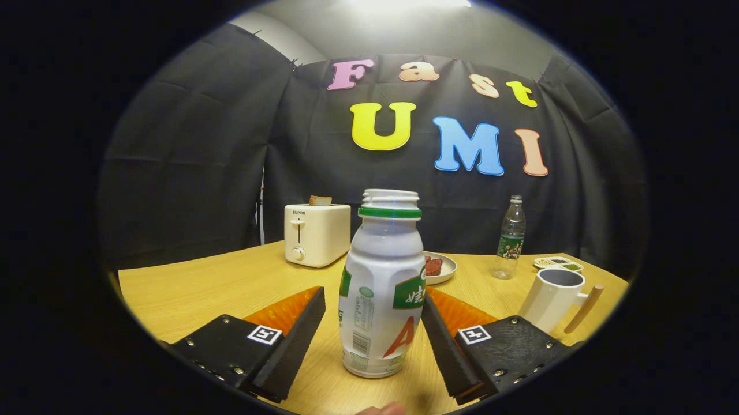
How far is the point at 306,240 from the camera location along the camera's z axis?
1.308 ft

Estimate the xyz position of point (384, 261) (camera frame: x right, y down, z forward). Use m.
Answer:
(0.005, 0.029, 0.098)

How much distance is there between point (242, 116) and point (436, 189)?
3.356 ft

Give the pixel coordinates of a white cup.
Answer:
(552,300)

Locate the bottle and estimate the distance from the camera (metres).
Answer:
(382,288), 0.095 metres

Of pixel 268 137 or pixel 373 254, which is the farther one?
pixel 268 137

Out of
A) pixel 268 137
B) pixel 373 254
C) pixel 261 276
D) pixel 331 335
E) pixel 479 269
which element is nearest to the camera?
pixel 373 254

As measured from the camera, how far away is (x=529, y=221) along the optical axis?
682mm

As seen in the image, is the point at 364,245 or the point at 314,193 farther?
the point at 314,193

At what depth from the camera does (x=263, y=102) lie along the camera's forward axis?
0.72 meters

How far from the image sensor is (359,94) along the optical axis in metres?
0.83

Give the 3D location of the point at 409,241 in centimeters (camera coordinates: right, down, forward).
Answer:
(1.9, 1.7, 10.2)

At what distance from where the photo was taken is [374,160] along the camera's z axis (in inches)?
32.32

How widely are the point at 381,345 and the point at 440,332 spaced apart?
4.3 cm

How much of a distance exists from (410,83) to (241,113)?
2.954 feet

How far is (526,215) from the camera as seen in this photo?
0.69 metres

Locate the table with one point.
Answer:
[190, 288]

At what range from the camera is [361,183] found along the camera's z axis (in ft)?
2.72

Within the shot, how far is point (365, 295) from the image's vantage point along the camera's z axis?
0.10m

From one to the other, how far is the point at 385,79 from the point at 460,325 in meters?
1.19
